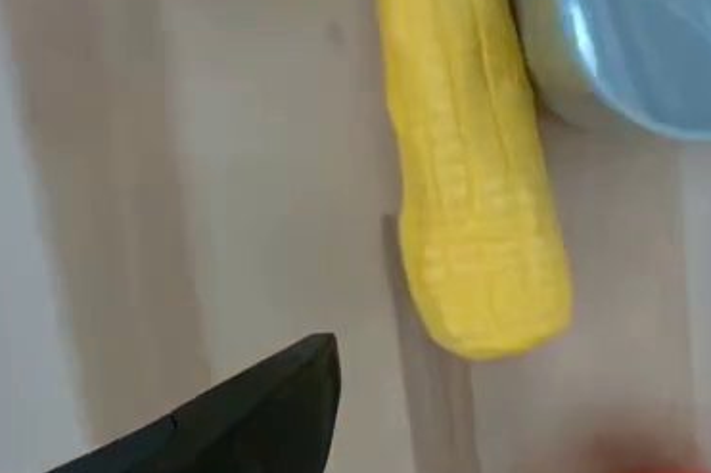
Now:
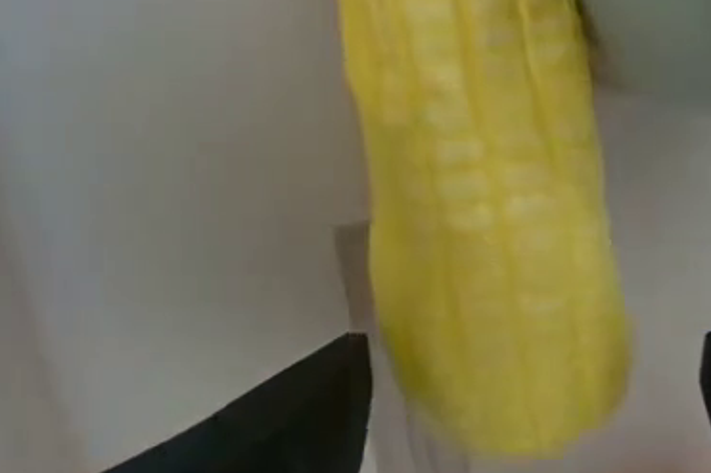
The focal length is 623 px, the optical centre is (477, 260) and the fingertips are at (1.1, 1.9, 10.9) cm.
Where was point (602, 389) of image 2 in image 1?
[548, 311]
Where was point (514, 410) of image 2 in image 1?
[485, 320]
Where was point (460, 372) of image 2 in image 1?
[449, 293]
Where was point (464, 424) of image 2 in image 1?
[455, 330]
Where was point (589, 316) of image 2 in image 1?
[536, 259]
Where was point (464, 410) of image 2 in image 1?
[451, 312]
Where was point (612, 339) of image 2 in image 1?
[555, 277]
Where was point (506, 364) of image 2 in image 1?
[477, 281]
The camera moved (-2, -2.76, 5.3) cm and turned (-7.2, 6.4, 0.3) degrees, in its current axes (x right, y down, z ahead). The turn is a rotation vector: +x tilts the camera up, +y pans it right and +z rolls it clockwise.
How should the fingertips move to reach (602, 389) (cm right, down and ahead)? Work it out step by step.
Match in image 1: (548, 311)
Lens distortion: small
Without the rotation = (548, 311) rotated by (7.2, -6.4, -0.3) degrees = (478, 232)
Shift in y = 232 − 389 = -157 px
Pixels from centre = 232 − 260 = -28 px
Depth = (focal length × move down − pixels from centre × move ahead) / shift = (623 × (-2.76) − (-28) × 5.3) / (-157) = (-1719.48 − (-148.4)) / (-157) = -1571.08 / (-157) = 10.0 cm
Right of the camera = (x − centre x) × depth / focal length = (602 − 477) × 10.0 / 623 = 2.0 cm
Down from the camera = (y − centre y) × depth / focal length = (389 − 260) × 10.0 / 623 = 2.1 cm
Offset = (right, down, depth) − fingertips = (2.0, 2.1, 10.0) − (1.1, 1.9, 10.9) = (0.9, 0.2, -0.9) cm
Would the fingertips close on that exact spot? yes
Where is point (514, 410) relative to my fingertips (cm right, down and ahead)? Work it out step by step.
Match in image 1: (485, 320)
Lens distortion: small
Without the rotation = (485, 320) rotated by (7.2, -6.4, -0.3) degrees = (415, 242)
Shift in y = 242 − 410 = -168 px
Pixels from centre = 242 − 260 = -18 px
Depth = (focal length × move down − pixels from centre × move ahead) / shift = (623 × (-2.76) − (-18) × 5.3) / (-168) = (-1719.48 − (-95.4)) / (-168) = -1624.08 / (-168) = 9.7 cm
Right of the camera = (x − centre x) × depth / focal length = (514 − 477) × 9.7 / 623 = 0.6 cm
Down from the camera = (y − centre y) × depth / focal length = (410 − 260) × 9.7 / 623 = 2.3 cm
Offset = (right, down, depth) − fingertips = (0.6, 2.3, 9.7) − (1.1, 1.9, 10.9) = (-0.5, 0.4, -1.2) cm
Would the fingertips close on that exact spot? yes
